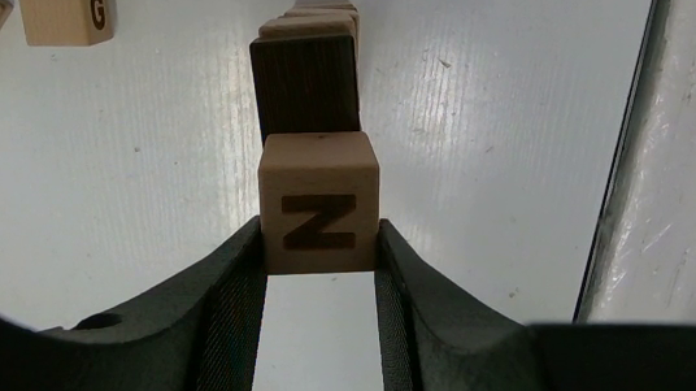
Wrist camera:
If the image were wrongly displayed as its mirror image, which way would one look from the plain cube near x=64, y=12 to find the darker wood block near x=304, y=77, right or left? left
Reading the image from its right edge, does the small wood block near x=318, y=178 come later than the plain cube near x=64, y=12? no
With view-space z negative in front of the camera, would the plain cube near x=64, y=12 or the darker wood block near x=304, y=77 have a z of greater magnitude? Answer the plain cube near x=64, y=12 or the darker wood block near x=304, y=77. the plain cube
